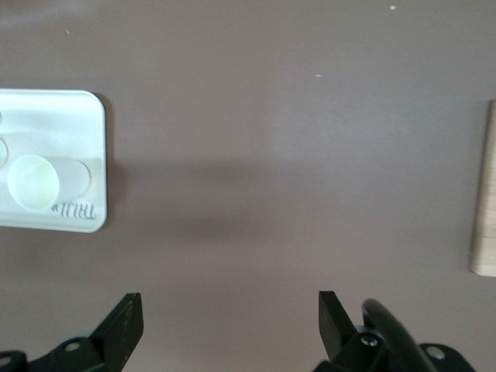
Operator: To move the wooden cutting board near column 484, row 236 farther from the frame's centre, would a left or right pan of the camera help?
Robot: left
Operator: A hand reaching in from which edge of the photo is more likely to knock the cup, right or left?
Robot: left
